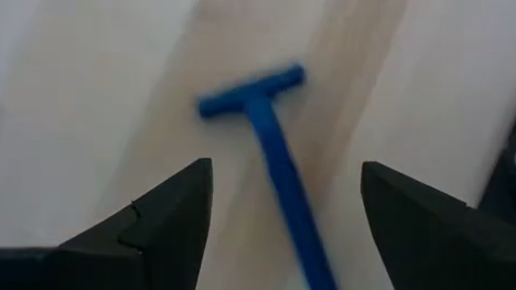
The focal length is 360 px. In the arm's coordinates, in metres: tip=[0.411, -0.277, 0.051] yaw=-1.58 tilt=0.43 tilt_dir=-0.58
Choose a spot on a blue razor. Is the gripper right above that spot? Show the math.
Blue razor: pixel (275, 148)
Spot straight below the gripper: (263, 162)
Gap right in the image ≈ 0.005 m
Gap up in the image ≈ 0.005 m
Image right, in the arm's axes = (cos(yaw), sin(yaw)) = (cos(-1.58), sin(-1.58)) = (-0.009, -1.000)
Image up, in the arm's axes = (-sin(yaw), cos(yaw)) = (1.000, -0.009)
Move = gap right × image right + gap up × image up = 0.005 × (-0.009, -1.000) + 0.005 × (1.000, -0.009) = (0.005, -0.005) m
New position = tip + move = (0.411, -0.277) + (0.005, -0.005) = (0.416, -0.282) m
Length of the move = √(0.005² + (-0.005)²) = 0.007 m
Lined up (within 0.02 m)? 0.007 < 0.02, so yes
